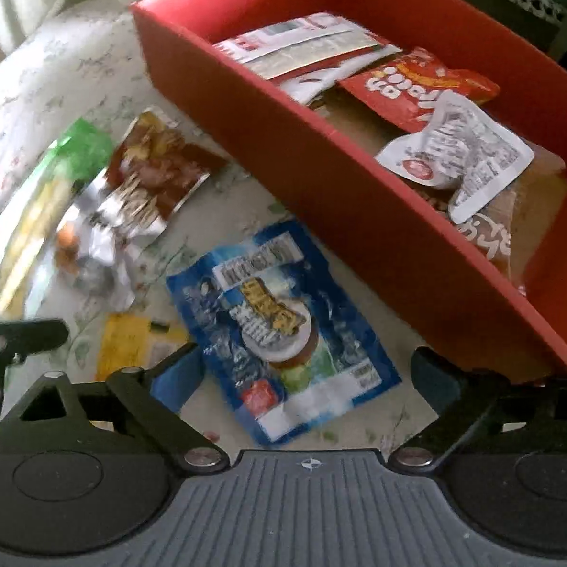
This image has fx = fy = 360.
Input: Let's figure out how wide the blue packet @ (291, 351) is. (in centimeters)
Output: I'd estimate 7.0 cm.
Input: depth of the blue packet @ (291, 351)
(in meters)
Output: The blue packet @ (291, 351) sits about 0.151 m away.
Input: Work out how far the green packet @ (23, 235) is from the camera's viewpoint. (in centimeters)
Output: Its depth is about 15.8 cm.
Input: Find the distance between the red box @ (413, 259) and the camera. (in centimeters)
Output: Depth: 12.9 cm.
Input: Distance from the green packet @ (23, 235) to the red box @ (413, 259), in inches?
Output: Approximately 8.2 in.
